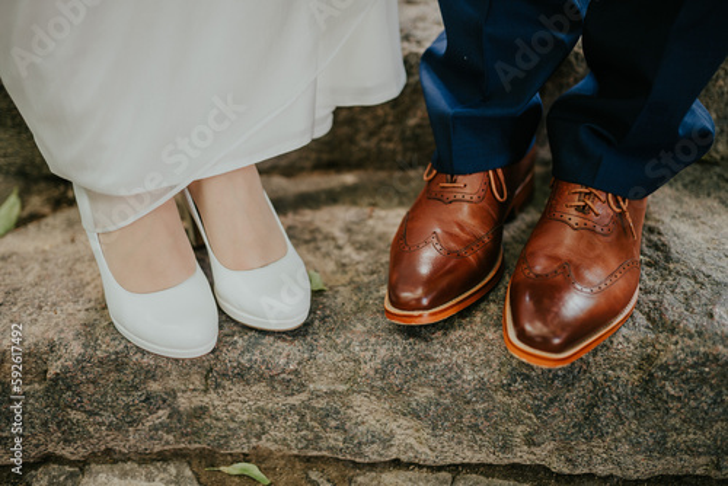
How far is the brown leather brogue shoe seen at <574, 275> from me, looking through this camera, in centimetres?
63.6 centimetres
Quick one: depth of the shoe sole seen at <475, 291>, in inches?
27.1 inches
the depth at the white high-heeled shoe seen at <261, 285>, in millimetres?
678 millimetres
